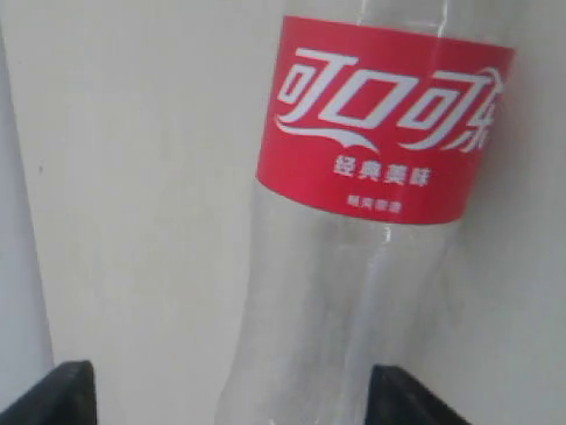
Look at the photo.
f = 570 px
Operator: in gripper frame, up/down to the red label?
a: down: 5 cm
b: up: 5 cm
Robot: b: up: 5 cm
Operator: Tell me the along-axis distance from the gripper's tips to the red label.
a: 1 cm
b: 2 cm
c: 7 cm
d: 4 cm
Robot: d: 4 cm
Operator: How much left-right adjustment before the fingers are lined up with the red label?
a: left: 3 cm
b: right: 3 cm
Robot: b: right: 3 cm
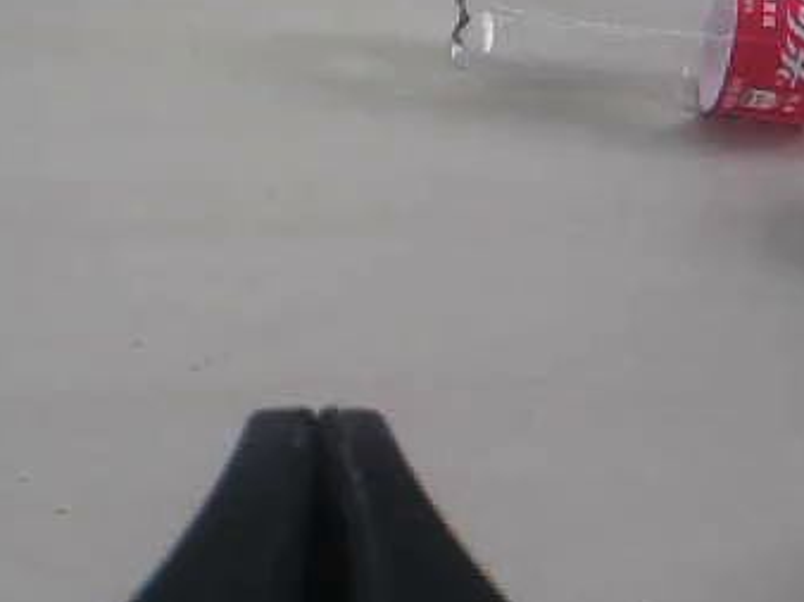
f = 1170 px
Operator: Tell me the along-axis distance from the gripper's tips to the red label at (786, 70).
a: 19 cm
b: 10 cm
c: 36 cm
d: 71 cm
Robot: c: 36 cm
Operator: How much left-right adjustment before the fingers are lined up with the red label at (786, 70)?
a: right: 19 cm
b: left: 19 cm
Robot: a: right: 19 cm
